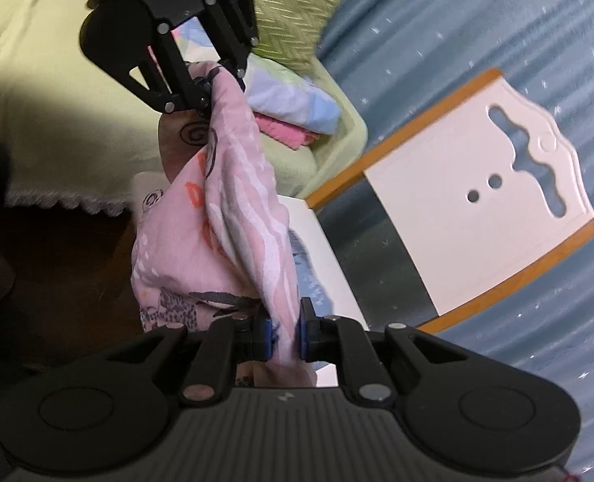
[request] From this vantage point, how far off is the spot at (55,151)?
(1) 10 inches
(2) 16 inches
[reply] 2
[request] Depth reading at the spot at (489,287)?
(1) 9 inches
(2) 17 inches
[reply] 2
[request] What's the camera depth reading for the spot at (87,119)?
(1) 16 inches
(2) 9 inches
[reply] 1
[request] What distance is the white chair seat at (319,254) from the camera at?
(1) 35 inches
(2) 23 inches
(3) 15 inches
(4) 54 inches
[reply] 2
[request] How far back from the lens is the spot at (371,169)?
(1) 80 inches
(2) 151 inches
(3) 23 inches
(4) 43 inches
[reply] 3
